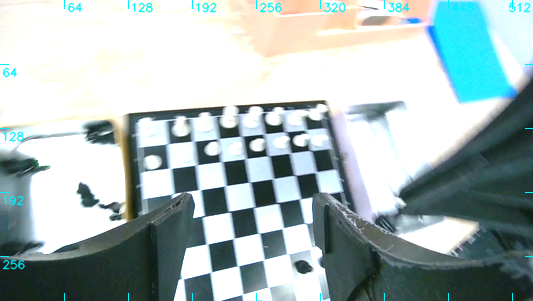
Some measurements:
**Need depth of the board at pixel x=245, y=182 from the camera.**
34.6 centimeters.

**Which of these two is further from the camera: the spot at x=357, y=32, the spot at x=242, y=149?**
The spot at x=357, y=32.

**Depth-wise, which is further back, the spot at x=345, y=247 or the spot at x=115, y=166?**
The spot at x=115, y=166.

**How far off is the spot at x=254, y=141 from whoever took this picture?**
36.1 centimeters.

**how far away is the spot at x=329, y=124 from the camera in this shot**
40.4 centimeters.

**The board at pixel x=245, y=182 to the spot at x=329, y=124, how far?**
15.6 centimeters.

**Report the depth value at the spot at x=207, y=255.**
31.1 centimeters.

